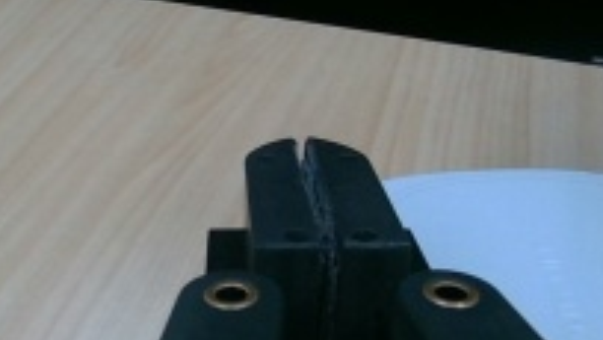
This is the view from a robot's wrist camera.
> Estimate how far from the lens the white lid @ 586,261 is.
11.9 cm
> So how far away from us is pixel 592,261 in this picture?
11.9 cm
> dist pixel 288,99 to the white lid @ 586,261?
25.4 cm
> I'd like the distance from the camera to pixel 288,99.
35.9 cm
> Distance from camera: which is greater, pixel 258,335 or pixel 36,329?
pixel 36,329
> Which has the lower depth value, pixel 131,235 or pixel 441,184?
pixel 441,184
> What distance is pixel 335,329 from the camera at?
8.7 cm
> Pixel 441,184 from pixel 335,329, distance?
5.9 cm
